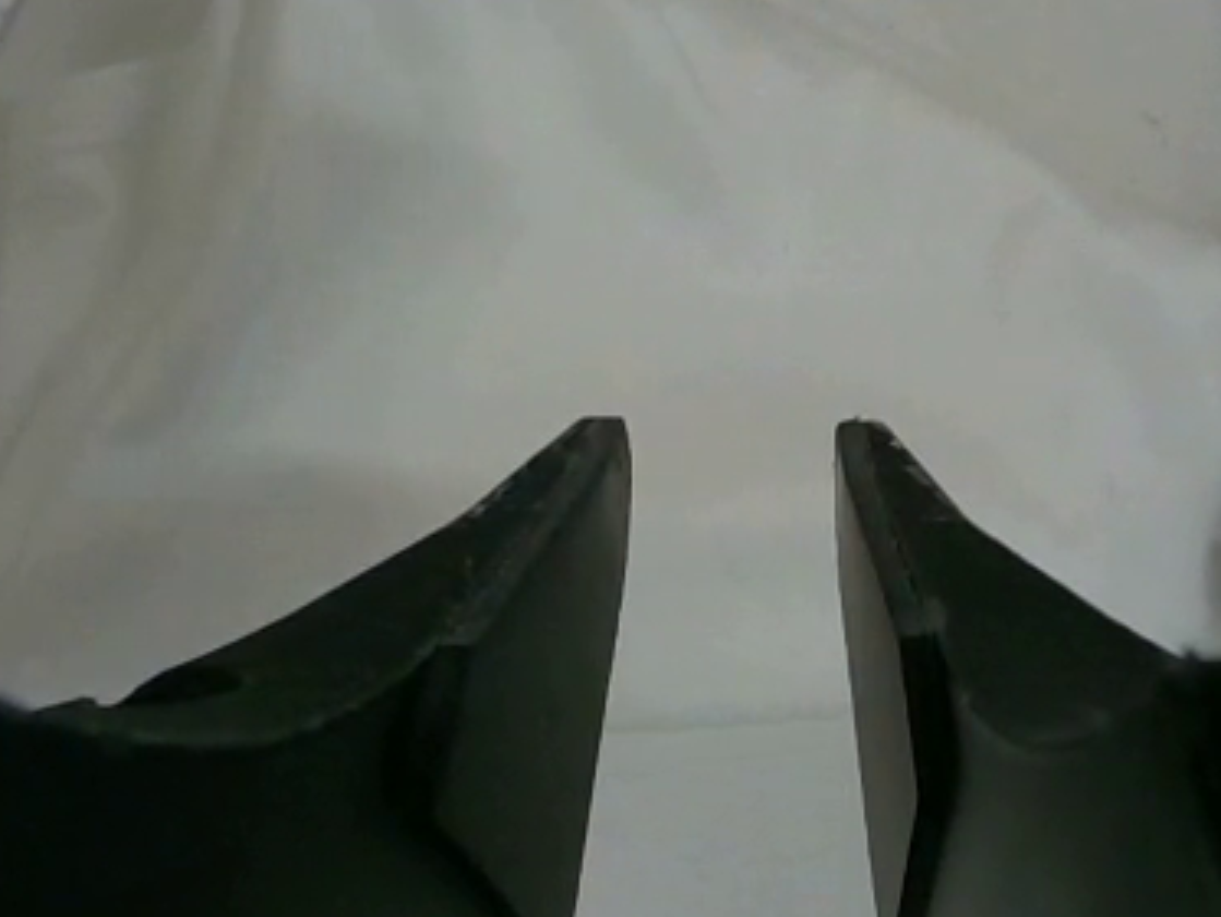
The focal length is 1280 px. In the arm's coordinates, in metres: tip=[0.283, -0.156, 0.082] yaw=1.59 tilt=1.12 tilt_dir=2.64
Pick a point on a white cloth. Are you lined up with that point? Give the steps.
White cloth: pixel (348, 175)
Where the gripper would land if lowered vertically: (413, 423)
Error right in the picture ≈ -0.011 m
Error up in the picture ≈ 0.038 m
Picture right, in the arm's axes = (cos(yaw), sin(yaw)) = (cos(1.59), sin(1.59)) = (-0.019, 1.000)
Picture up, in the arm's axes = (-sin(yaw), cos(yaw)) = (-1.000, -0.019)
Move = error right × picture right + error up × picture up = -0.011 × (-0.019, 1.000) + 0.038 × (-1.000, -0.019) = (-0.038, -0.012) m
Target = tip + move = (0.283, -0.156) + (-0.038, -0.012) = (0.245, -0.168) m
Length of the move = √((-0.038)² + (-0.012)²) = 0.040 m
Lined up (within 0.02 m)? 0.040 ≥ 0.02, so no
